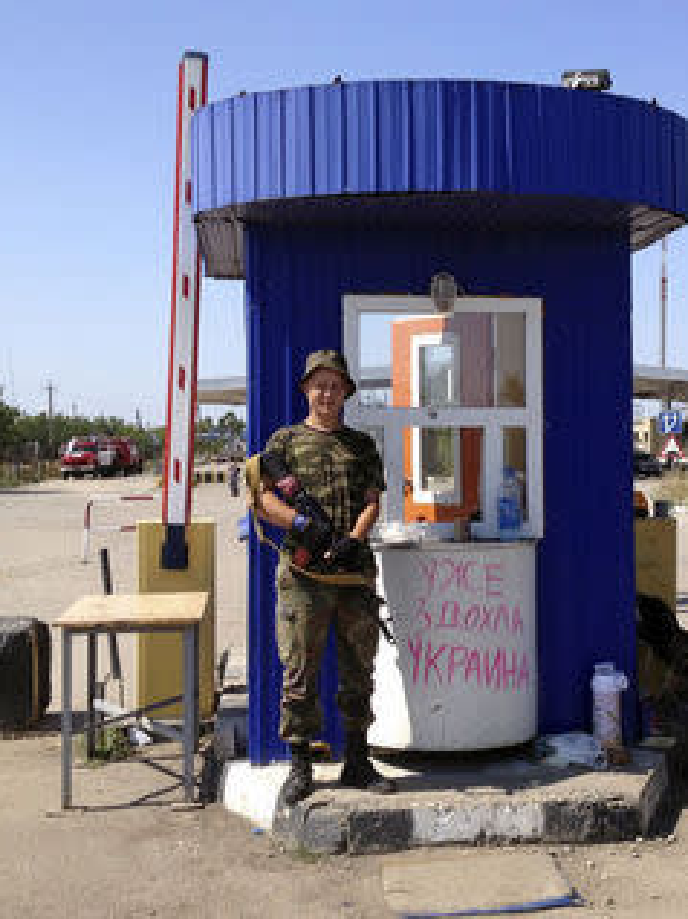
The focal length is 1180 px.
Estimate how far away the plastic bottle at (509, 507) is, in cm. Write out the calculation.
Edge pixels: (510, 467), (510, 538)
True span ≈ 34.3 cm
Span in pixels = 538 - 467 = 71 px
Depth = focal length · true span / span in pixels = 1180 · 34.3 / 71 = 570.1 cm
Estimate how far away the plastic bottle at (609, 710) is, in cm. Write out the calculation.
Edge pixels: (609, 662), (609, 747)
True span ≈ 40.6 cm
Span in pixels = 747 - 662 = 85 px
Depth = focal length · true span / span in pixels = 1180 · 40.6 / 85 = 563.6 cm
